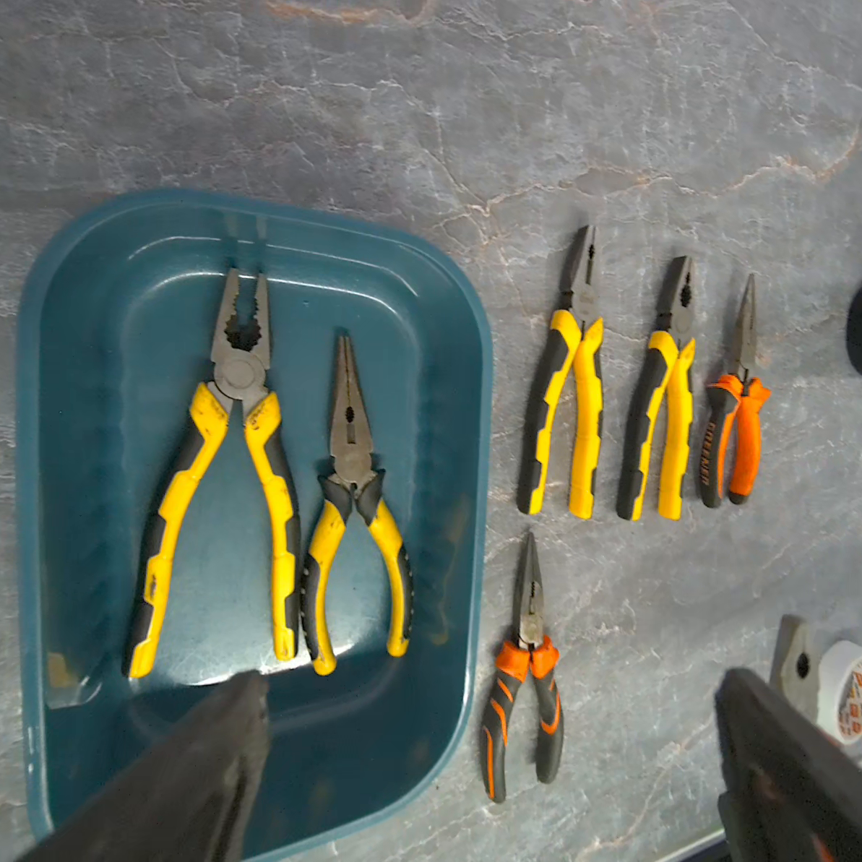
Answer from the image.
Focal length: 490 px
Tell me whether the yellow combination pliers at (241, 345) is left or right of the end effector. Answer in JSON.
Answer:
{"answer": "left"}
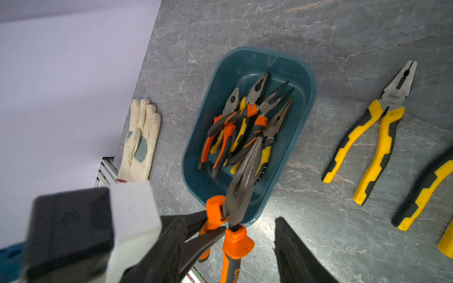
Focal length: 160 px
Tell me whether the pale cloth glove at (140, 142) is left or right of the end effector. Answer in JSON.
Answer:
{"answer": "left"}
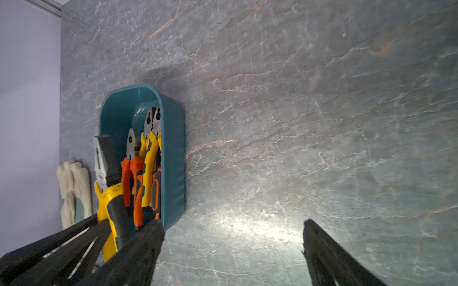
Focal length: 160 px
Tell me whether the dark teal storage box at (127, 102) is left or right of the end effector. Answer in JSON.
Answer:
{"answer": "left"}
